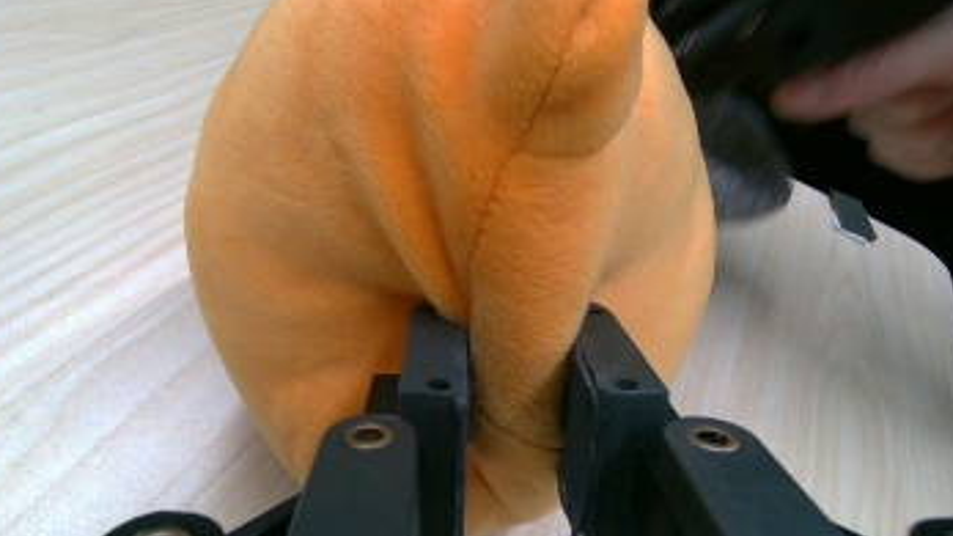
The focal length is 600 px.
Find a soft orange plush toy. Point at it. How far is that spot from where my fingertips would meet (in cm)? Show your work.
Where the fingertips would meet: pixel (506, 355), depth ≈ 11.4 cm
Soft orange plush toy: pixel (449, 158), depth ≈ 7.5 cm
Ahead = object depth − fingertip depth = 7.5 − 11.4 = -3.9 cm
Right of the fingertips ≈ -1.0 cm
Down from the fingertips ≈ -2.7 cm
Distance = √(ahead² + right² + down²) = √((-3.9)² + (-1.0)² + (-2.7)²) = 4.8 cm
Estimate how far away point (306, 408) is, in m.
0.104
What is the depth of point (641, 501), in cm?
7.7
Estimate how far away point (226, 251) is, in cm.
9.5
